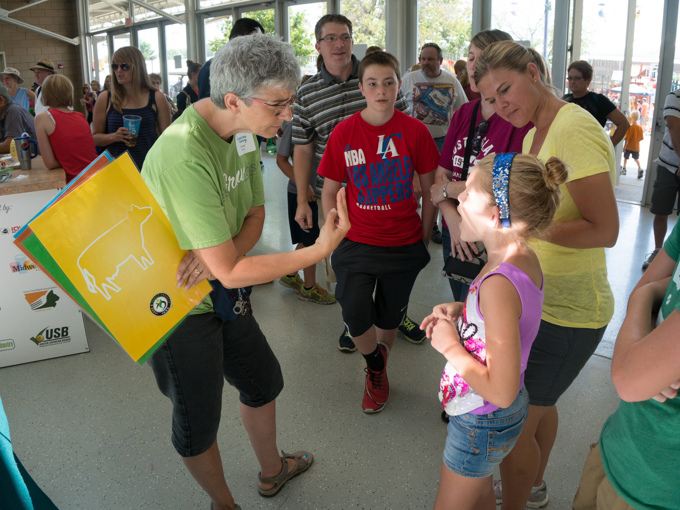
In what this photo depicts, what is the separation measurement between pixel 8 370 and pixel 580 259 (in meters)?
3.02

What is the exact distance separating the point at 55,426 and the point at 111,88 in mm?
2478

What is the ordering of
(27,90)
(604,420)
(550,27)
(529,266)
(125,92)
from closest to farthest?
(529,266) → (604,420) → (125,92) → (550,27) → (27,90)

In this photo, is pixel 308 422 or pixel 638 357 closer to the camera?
pixel 638 357

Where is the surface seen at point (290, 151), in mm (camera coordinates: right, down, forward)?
(-341, -720, 3466)

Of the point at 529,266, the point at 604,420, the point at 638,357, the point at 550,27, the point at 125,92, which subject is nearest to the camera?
the point at 638,357

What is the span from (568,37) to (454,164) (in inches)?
202

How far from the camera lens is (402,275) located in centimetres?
236

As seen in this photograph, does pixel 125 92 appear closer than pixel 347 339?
No

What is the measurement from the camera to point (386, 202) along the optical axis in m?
2.29

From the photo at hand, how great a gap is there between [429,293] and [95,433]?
2.38 m

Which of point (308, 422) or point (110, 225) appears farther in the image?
point (308, 422)

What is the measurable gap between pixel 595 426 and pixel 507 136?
1.36 meters

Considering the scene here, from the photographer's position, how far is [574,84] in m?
4.58

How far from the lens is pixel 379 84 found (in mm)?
2204

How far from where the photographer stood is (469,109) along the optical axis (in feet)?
7.32

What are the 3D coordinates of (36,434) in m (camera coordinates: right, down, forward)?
(-1.40, 0.83, 2.27)

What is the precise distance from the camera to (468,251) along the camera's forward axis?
1.96m

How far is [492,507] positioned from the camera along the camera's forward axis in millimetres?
1461

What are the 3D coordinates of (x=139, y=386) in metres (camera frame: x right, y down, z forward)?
(-1.07, 0.70, 2.64)

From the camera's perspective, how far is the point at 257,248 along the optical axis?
4.66m

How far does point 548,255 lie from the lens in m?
1.49

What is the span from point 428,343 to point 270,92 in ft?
6.95
